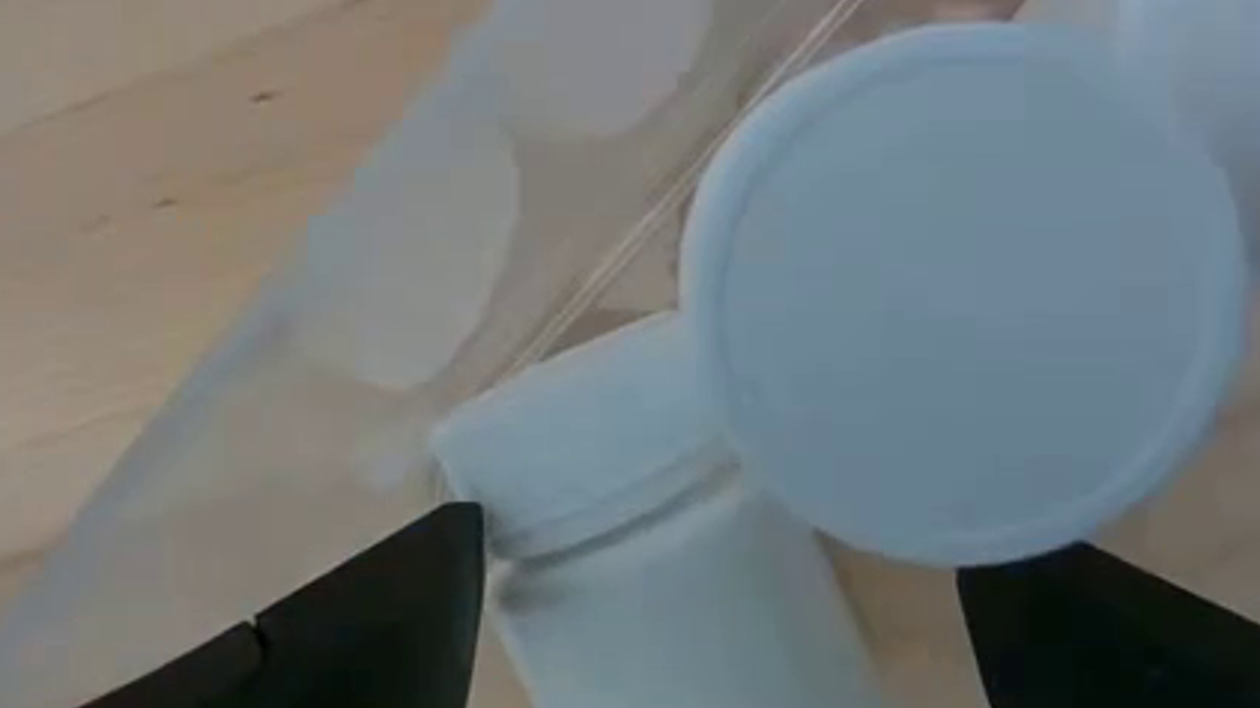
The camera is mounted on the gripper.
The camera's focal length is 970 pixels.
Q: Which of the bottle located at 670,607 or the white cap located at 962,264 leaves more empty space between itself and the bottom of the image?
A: The white cap.
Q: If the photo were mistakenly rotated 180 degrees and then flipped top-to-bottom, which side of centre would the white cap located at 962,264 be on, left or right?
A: Left.
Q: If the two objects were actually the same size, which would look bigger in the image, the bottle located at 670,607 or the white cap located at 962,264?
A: The white cap.
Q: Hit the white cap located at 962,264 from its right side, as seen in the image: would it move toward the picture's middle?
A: Yes.
